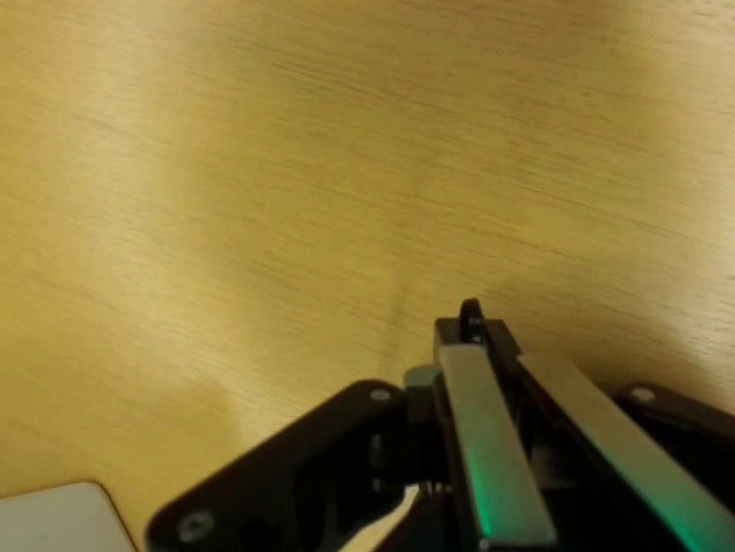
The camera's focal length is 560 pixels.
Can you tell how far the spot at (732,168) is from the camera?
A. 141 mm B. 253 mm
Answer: B
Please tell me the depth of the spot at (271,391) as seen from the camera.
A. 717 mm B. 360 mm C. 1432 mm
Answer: B
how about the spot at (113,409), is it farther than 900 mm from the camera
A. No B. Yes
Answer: A
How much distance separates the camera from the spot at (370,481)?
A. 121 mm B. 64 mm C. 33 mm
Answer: A
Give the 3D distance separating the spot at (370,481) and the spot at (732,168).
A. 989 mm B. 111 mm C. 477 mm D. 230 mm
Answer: D
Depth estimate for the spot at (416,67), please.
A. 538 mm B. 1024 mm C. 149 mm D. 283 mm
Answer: D
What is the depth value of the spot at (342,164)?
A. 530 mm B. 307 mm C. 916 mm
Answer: B
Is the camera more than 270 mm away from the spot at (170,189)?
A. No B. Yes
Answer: B
